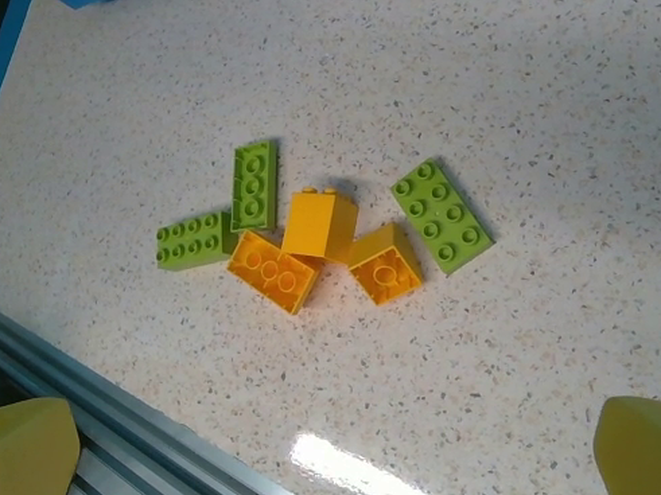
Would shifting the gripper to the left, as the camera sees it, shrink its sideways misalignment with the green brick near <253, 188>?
Yes
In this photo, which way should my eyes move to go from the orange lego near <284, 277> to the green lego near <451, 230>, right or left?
Right
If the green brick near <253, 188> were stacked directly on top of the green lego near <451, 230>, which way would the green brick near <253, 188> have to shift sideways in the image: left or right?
Right
